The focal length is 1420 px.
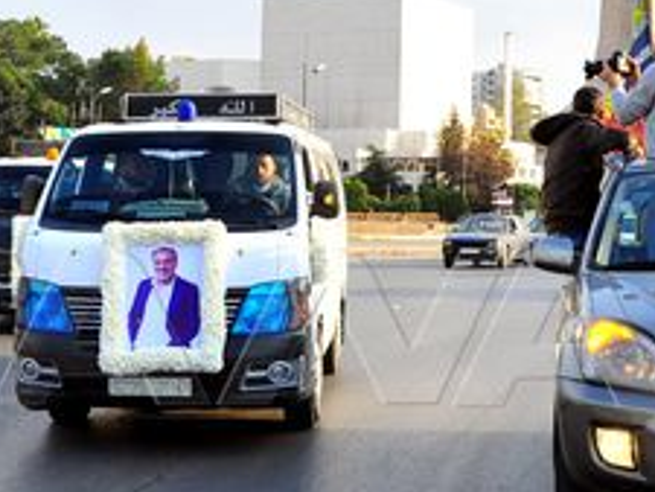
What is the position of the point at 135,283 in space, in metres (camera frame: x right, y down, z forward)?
(-1.14, 0.22, 8.39)

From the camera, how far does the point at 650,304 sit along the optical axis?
221 inches

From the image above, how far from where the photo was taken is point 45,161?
1792 cm

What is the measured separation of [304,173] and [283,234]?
992 mm

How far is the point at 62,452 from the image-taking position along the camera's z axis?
27.7 ft

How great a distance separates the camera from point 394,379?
12.3 metres

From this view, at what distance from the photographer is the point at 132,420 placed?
972 centimetres

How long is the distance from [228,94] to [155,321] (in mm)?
5775

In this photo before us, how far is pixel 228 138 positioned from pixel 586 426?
4.74 m

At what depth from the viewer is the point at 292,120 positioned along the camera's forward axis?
13.1 metres

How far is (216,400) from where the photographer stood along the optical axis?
8.45 m

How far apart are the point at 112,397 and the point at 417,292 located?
58.6 ft

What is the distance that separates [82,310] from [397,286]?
20.0 metres

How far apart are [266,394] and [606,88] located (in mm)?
3307

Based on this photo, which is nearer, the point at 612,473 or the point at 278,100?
the point at 612,473

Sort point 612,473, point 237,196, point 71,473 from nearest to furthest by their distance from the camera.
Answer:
1. point 612,473
2. point 71,473
3. point 237,196

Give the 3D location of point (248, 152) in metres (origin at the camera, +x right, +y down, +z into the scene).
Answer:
(-0.53, -0.63, 9.55)

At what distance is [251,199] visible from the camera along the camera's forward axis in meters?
9.28

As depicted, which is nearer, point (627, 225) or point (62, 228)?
point (627, 225)

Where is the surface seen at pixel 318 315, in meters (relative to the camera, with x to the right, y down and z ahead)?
(-0.06, 0.47, 9.67)

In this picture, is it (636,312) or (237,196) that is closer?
(636,312)

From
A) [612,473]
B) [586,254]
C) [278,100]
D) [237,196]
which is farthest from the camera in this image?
[278,100]

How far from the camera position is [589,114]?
29.6 ft
